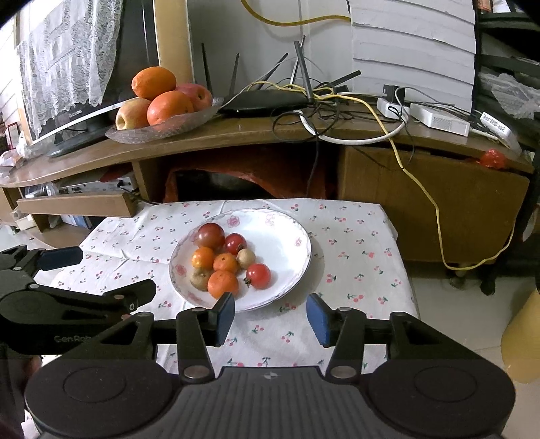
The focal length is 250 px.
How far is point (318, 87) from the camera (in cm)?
49.7
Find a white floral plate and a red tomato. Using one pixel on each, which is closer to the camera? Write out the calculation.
White floral plate: pixel (284, 216), depth ≈ 35.6 cm
Red tomato: pixel (258, 275), depth ≈ 28.5 cm
Compare the depths: 28.5 < 35.6
Answer: red tomato
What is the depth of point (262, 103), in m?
0.468
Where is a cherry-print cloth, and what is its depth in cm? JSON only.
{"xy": [354, 257], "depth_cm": 32.6}
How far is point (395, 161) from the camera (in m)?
0.374
